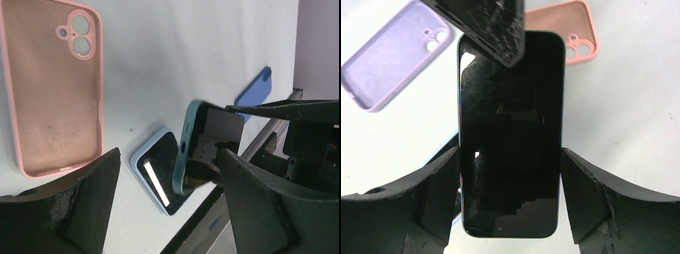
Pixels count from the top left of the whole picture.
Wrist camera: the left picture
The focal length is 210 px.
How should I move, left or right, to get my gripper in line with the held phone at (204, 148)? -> It's right for the held phone at (204, 148).
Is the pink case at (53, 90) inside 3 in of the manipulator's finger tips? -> No
